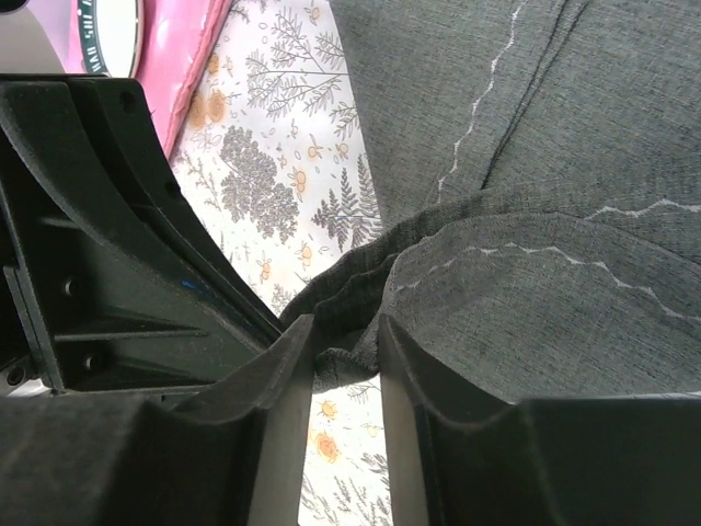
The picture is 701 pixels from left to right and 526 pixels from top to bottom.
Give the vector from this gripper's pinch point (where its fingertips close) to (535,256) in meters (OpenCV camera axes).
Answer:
(0.092, -0.024, 0.062)

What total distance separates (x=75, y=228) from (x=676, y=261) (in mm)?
226

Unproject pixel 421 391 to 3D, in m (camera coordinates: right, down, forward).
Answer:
(0.013, 0.023, 0.081)

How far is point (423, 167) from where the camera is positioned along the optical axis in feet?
0.833

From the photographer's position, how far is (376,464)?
0.337 m

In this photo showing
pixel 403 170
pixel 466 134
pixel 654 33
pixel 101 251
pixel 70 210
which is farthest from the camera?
pixel 403 170

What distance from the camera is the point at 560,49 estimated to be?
7.89 inches

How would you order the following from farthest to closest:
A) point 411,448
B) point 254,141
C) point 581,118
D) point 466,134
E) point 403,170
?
point 254,141
point 403,170
point 466,134
point 581,118
point 411,448

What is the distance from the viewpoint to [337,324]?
0.184 meters

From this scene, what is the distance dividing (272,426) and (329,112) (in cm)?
28.2

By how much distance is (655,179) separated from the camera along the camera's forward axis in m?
0.181

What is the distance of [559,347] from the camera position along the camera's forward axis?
208 mm

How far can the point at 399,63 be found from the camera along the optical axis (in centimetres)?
25.9

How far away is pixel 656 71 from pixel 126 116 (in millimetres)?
207

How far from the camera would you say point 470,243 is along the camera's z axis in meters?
0.221

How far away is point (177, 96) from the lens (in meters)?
0.428

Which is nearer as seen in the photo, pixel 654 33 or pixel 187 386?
pixel 187 386

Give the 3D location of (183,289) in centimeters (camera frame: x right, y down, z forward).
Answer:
(-5.1, 0.7, 13.1)

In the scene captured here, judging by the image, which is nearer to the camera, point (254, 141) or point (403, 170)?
point (403, 170)

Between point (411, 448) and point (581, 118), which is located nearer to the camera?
point (411, 448)

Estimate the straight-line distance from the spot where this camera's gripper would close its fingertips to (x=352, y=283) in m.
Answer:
0.050

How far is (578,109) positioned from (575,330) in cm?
10.4

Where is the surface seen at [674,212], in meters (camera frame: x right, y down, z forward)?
(0.135, -0.023, 0.178)

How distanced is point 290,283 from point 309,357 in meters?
0.258

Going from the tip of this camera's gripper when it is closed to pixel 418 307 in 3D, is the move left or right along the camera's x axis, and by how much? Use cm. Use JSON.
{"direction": "right", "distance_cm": 3.6}

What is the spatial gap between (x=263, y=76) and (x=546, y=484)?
382 millimetres

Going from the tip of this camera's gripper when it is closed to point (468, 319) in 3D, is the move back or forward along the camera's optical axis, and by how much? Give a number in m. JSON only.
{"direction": "forward", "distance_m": 0.080}
